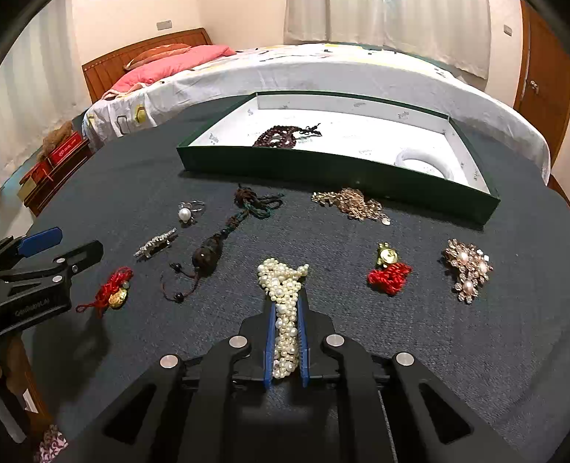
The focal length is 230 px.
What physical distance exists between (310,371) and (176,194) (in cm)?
21.4

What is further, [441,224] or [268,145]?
[268,145]

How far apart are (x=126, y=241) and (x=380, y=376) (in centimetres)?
22.7

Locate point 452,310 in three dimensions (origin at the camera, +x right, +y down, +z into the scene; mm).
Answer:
(110, 50, 111)

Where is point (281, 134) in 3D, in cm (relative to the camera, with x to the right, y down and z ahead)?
(-0.5, -11.9, 25.9)

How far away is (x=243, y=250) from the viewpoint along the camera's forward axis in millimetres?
160

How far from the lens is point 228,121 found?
11.60 inches

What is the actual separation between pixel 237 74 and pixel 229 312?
62.6 centimetres

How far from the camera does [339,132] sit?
26.9cm

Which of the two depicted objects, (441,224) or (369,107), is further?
(369,107)

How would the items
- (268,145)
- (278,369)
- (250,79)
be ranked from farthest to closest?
(250,79) > (268,145) > (278,369)

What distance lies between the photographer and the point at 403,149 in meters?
0.24

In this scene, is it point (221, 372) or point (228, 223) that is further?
point (228, 223)

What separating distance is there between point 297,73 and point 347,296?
54.0cm

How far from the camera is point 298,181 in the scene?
201 millimetres

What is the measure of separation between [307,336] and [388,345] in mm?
60

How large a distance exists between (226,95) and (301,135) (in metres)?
0.43

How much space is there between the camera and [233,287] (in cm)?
14.2

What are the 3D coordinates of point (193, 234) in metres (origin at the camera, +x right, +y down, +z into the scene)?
(-0.075, 0.002, 0.176)

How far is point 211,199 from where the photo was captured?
0.667ft

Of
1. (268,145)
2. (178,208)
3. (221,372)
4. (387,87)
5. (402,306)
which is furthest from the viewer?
(387,87)

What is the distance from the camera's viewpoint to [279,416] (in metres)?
0.09

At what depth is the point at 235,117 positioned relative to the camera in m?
0.30
